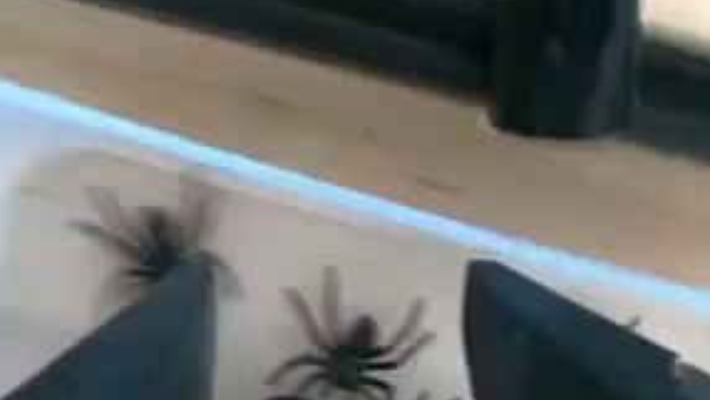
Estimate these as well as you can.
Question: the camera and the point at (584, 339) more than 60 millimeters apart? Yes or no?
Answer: yes

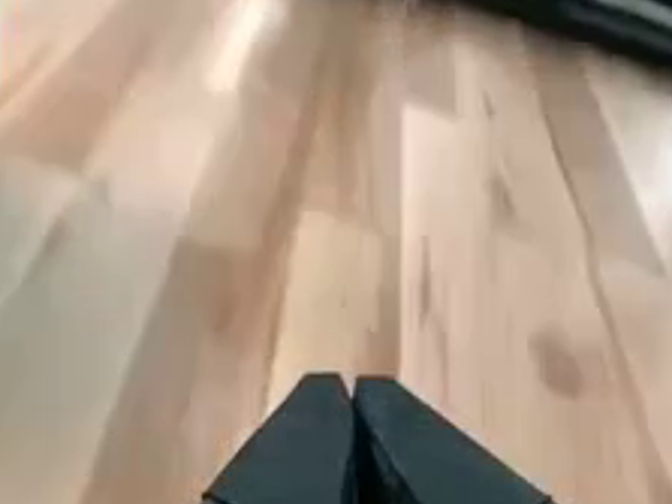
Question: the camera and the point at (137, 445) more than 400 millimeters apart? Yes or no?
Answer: no

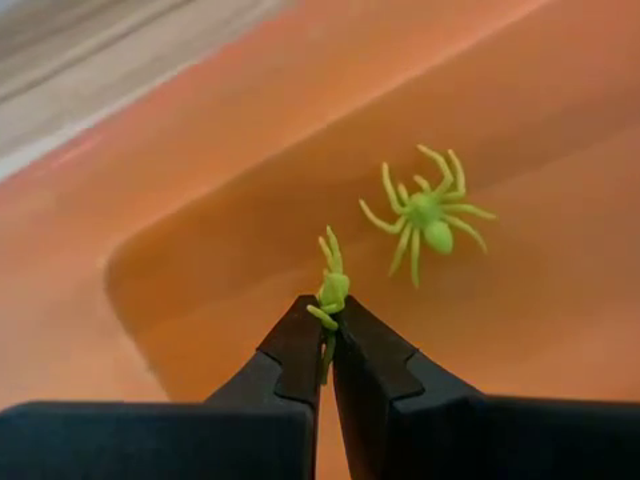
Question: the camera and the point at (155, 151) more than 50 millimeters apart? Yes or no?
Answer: yes

